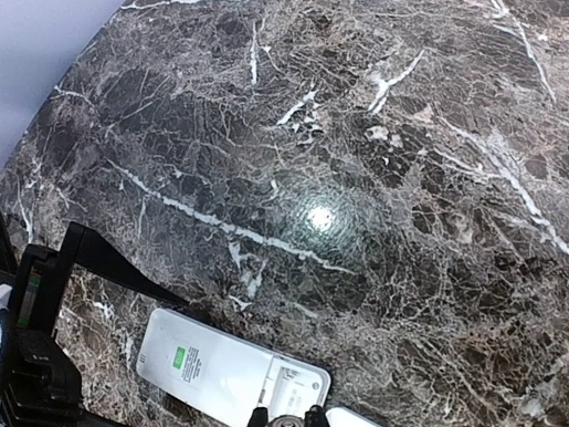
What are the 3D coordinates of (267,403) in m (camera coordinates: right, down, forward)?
(-0.010, 0.114, 0.208)

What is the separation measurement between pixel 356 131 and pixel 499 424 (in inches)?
8.34

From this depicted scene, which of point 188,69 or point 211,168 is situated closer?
point 211,168

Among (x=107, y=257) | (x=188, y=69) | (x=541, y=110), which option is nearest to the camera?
(x=107, y=257)

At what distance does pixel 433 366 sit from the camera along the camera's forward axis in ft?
0.63

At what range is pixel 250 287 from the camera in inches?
10.00

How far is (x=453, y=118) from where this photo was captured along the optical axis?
0.776 ft

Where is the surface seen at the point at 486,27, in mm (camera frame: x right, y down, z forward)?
(160, -150, 249)

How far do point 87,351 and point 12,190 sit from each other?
1.007ft

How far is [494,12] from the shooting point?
9.83 inches

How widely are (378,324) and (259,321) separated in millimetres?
79

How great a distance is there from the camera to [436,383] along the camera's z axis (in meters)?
0.19

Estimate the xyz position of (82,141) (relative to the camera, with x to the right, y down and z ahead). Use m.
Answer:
(-0.240, -0.088, 0.401)

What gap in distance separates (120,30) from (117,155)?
0.769ft

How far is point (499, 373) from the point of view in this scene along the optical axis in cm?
17.6

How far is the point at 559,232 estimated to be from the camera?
186 mm

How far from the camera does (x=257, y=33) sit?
1.113 ft

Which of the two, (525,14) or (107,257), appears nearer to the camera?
(107,257)

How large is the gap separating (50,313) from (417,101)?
0.26 meters

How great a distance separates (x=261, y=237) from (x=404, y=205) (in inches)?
3.94

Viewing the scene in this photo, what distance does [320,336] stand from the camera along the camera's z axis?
0.735ft

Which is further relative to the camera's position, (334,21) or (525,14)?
(334,21)

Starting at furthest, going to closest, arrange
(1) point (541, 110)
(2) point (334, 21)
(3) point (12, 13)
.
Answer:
(3) point (12, 13) → (2) point (334, 21) → (1) point (541, 110)
